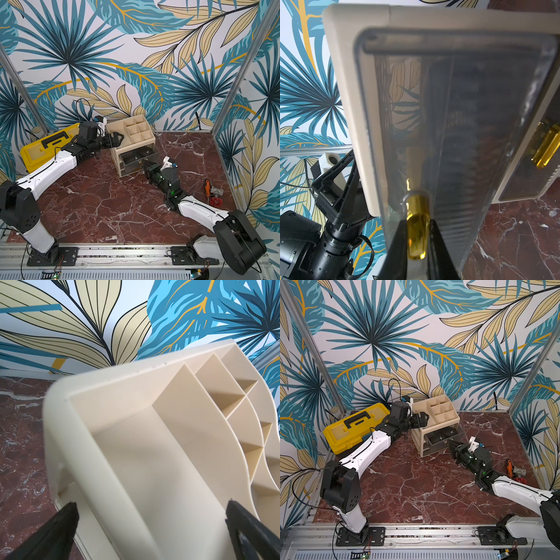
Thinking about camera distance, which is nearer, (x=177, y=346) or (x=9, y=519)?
(x=9, y=519)

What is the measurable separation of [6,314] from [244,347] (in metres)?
0.637

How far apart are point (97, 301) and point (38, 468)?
0.300 metres

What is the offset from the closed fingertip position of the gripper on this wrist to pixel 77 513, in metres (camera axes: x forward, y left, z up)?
(0.004, 0.045, -0.003)

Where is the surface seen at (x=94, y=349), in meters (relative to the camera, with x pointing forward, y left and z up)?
(0.377, 0.104, 0.155)

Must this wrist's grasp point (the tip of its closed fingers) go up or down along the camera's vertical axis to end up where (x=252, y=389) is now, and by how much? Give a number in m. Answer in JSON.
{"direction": "up", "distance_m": 0.084}

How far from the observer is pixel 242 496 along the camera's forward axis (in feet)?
0.387

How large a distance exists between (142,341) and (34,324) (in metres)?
0.218

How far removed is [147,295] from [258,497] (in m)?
0.356

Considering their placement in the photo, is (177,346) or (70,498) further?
(177,346)

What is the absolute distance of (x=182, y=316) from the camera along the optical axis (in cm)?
36.0

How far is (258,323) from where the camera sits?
43.5cm

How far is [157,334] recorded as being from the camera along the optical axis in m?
0.385

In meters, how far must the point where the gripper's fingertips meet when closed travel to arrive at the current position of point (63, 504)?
0.066

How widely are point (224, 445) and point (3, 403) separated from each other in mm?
378

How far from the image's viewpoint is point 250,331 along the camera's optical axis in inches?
17.90

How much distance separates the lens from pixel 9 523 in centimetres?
24.7

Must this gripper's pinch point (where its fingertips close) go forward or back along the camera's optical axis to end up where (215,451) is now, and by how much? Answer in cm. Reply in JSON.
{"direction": "forward", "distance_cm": 2.7}

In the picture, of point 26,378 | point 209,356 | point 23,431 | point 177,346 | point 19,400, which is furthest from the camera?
point 177,346

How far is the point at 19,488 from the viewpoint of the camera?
0.269 metres

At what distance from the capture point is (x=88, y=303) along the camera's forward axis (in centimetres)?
29.2

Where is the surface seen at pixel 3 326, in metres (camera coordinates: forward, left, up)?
(0.291, 0.235, 0.152)

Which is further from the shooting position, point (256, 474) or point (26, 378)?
point (26, 378)

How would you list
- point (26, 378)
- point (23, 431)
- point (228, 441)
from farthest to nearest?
point (26, 378) > point (23, 431) > point (228, 441)

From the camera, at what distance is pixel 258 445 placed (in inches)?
5.72

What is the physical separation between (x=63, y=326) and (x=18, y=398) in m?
0.159

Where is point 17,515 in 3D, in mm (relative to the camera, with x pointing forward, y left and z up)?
(254, 185, -136)
